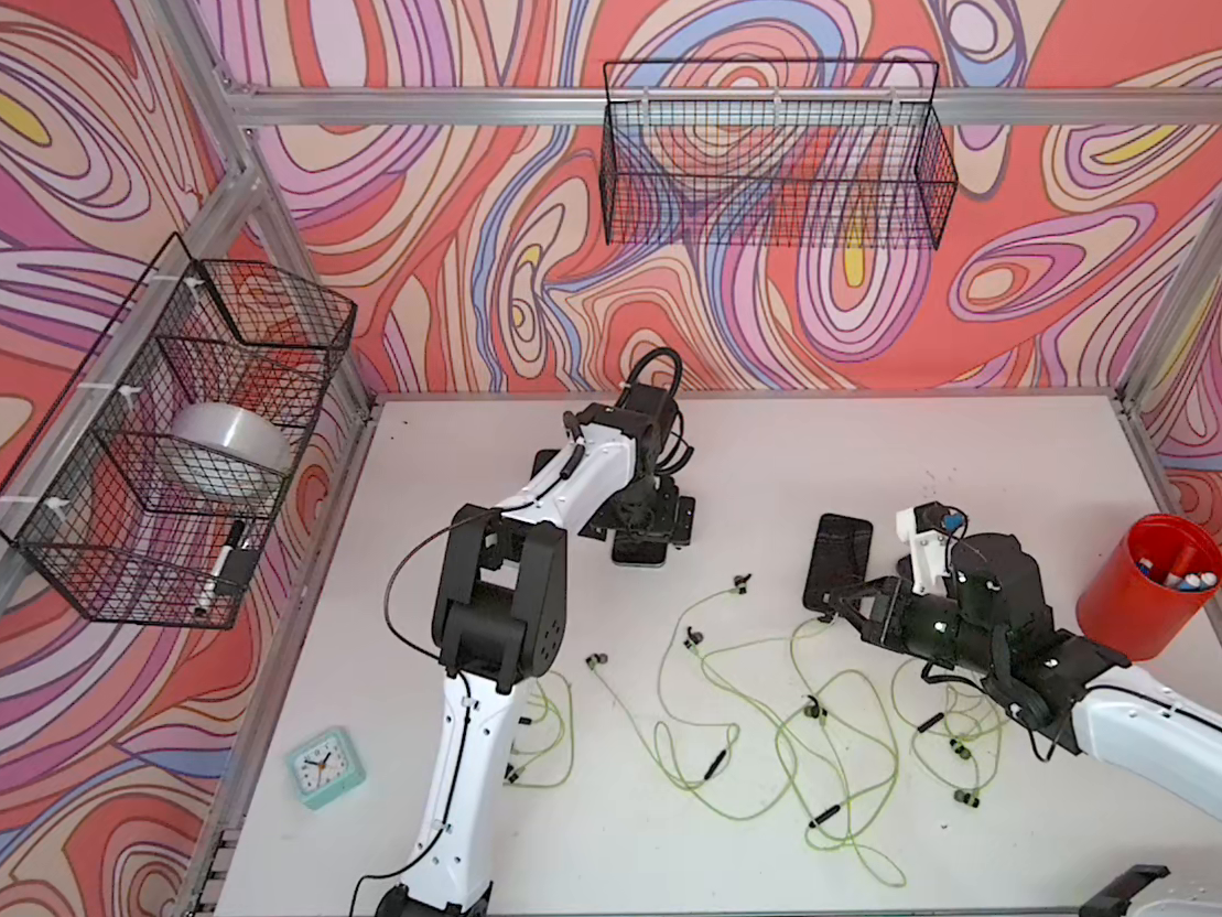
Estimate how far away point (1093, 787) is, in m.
0.86
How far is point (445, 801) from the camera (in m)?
0.65
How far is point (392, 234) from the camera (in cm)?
105.4
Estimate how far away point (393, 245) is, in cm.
106.6
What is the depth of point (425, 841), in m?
0.65
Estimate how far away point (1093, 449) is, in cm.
116.5
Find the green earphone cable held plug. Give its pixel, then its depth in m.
(972, 799), 0.848 m
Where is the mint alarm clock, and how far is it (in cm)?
(325, 768), 85.6 cm
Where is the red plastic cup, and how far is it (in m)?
(1153, 585), 0.846 m
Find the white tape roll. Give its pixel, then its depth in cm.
(245, 453), 73.9 cm
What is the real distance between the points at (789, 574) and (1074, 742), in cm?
46.5
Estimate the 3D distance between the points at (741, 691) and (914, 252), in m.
0.62
